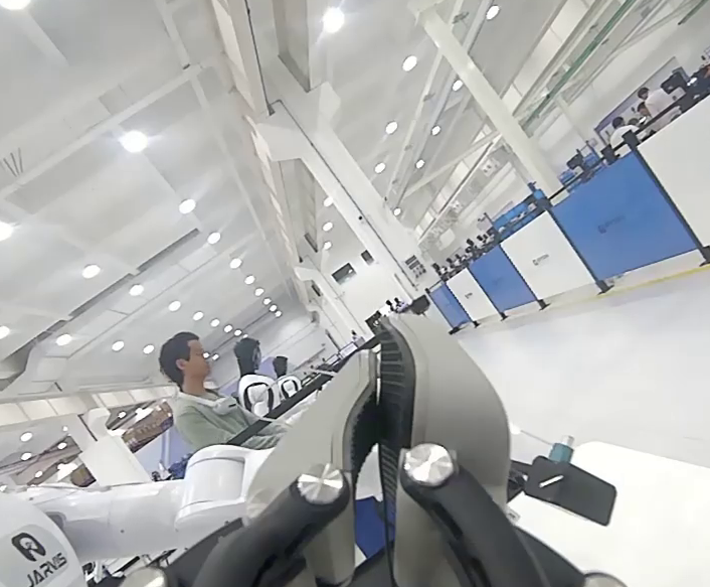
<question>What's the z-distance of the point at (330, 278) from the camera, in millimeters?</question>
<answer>Roughly 6649 millimeters</answer>
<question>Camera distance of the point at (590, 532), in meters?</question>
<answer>Roughly 0.703 meters</answer>
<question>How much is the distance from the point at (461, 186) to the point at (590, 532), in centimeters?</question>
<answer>Roughly 617.3 centimeters</answer>
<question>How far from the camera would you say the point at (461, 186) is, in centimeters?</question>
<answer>Roughly 651.8 centimeters</answer>
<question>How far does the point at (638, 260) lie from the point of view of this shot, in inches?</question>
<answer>Roughly 176.4 inches</answer>
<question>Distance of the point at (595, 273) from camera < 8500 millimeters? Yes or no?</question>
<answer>Yes</answer>
